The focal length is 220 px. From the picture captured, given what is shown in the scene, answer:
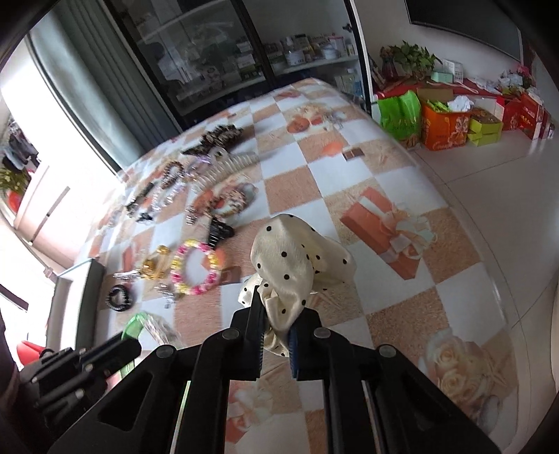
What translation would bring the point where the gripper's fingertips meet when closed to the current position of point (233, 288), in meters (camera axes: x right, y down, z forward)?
(-0.040, 0.013, 0.077)

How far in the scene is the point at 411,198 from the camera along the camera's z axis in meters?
0.182

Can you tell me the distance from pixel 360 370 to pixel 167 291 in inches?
9.16

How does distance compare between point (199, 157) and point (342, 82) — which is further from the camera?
point (342, 82)

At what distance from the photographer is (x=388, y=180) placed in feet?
0.666

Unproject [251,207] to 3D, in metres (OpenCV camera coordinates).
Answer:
(-0.027, -0.037, 0.259)

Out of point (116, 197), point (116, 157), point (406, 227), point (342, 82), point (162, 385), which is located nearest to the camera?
point (162, 385)

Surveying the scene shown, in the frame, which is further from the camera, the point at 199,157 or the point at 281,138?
the point at 199,157

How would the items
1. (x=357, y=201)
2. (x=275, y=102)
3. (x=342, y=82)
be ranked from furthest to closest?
(x=342, y=82) → (x=275, y=102) → (x=357, y=201)

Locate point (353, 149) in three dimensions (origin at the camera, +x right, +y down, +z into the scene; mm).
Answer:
(102, -114, 247)

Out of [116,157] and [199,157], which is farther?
[116,157]

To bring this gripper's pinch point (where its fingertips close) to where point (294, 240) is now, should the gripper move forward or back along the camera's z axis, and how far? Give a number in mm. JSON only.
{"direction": "back", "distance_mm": 30}

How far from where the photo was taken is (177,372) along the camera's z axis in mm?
60

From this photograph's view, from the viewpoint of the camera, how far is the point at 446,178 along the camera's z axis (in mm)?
822

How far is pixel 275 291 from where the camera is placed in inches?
3.76

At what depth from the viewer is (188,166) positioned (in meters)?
0.381

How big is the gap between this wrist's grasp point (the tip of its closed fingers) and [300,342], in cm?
5.6

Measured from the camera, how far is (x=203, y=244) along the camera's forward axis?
0.757 ft

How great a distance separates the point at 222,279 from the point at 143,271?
13.7 cm

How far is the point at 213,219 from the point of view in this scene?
25.1 cm

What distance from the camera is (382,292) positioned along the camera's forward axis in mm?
154

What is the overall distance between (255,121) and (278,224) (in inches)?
15.17

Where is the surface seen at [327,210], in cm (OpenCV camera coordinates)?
(5.6, -2.9, 21.7)

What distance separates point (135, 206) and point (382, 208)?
0.436 m

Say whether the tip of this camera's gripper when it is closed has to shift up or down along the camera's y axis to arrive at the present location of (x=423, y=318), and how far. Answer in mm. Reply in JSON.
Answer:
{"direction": "down", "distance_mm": 25}

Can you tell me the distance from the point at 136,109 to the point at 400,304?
893 mm

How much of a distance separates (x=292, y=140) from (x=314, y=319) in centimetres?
29.2
